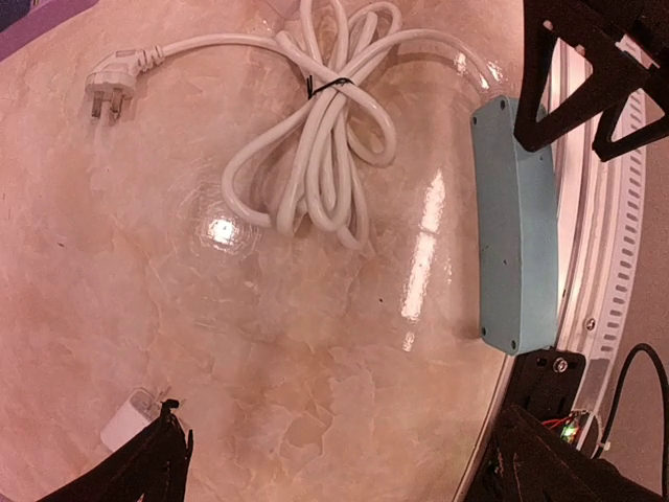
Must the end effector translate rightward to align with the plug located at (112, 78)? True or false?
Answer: false
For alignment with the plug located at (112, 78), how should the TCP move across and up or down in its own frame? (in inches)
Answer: left by 5.8in and up by 4.1in
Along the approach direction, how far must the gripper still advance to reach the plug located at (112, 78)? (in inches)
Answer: 6.4in
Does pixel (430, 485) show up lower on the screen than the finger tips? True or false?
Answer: true
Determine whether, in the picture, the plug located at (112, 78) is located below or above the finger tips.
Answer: above
